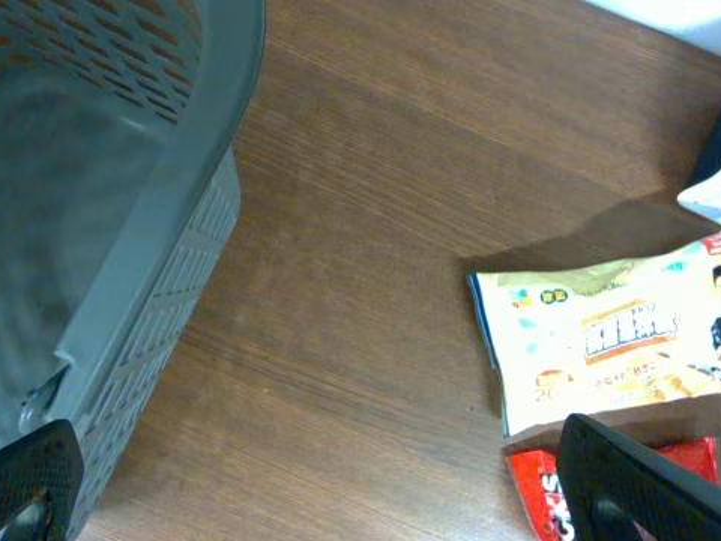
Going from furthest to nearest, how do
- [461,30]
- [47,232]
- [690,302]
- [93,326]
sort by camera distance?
[461,30]
[690,302]
[47,232]
[93,326]

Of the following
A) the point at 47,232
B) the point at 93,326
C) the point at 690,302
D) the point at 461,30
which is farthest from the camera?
the point at 461,30

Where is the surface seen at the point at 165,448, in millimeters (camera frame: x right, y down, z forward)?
(-167, 152, 404)

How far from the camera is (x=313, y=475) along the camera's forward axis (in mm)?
413

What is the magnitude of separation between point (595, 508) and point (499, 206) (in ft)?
1.216

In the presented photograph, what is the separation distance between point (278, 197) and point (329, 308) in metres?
0.106

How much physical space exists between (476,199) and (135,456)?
0.369 meters

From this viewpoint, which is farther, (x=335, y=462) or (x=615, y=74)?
(x=615, y=74)

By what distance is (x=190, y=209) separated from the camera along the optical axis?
141 mm

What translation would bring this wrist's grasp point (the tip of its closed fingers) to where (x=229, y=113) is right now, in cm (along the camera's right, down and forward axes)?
(-3.0, -8.0, 4.5)

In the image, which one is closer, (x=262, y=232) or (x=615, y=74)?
(x=262, y=232)

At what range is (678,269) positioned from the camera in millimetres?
417

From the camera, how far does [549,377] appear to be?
0.409 metres

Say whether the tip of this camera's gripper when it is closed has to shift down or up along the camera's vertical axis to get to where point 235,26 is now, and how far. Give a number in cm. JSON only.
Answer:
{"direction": "up", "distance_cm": 10.6}

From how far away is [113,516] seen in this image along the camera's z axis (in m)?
0.398

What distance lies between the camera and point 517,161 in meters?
0.439

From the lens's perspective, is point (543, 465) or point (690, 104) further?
point (690, 104)

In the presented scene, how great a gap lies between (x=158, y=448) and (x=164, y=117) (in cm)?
27.6

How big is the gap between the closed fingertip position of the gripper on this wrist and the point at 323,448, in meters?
0.342

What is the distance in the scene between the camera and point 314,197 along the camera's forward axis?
0.424 meters

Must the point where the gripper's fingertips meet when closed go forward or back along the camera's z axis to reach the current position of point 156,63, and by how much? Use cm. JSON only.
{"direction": "forward", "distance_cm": 19.0}

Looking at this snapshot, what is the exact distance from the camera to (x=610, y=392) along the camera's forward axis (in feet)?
1.338

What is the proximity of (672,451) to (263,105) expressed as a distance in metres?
0.462

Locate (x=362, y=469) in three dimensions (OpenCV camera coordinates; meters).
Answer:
(0.001, 0.170, 0.416)

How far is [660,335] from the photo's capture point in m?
0.400

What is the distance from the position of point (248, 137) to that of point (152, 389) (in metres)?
0.232

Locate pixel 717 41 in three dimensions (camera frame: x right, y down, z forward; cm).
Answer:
(30.7, -19.8, 44.3)
